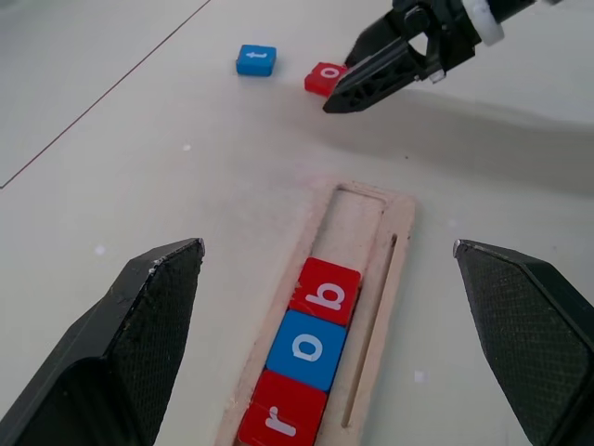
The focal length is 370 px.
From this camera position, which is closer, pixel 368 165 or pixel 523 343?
pixel 523 343

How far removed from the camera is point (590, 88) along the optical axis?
289 mm

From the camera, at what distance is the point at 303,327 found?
17.7 centimetres

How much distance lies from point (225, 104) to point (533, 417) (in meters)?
0.273

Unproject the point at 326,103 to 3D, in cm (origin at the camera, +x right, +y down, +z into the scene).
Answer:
(2.2, -8.7, 26.2)

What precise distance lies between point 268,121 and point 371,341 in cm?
17.6

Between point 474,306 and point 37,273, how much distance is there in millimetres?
225

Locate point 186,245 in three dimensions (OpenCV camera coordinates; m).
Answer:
(-0.027, 0.005, 0.089)

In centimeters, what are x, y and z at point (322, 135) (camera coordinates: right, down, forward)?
(1.9, -6.5, 26.6)

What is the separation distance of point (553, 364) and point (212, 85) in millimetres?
298

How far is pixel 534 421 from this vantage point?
7.0cm

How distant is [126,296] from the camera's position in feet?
0.220

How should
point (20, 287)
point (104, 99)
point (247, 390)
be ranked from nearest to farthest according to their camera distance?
point (247, 390) < point (20, 287) < point (104, 99)

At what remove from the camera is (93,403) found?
2.28 inches

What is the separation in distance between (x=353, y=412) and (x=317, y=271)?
6.8 cm

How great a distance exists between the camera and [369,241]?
8.37 inches

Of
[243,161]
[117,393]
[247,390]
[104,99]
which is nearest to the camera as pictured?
[117,393]

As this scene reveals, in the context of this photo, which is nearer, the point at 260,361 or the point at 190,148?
the point at 260,361

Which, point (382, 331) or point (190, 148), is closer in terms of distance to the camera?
point (382, 331)

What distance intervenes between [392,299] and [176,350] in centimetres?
13.3

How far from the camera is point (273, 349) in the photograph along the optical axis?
0.564ft

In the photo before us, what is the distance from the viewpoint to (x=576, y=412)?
2.35 inches

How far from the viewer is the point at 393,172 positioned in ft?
0.801
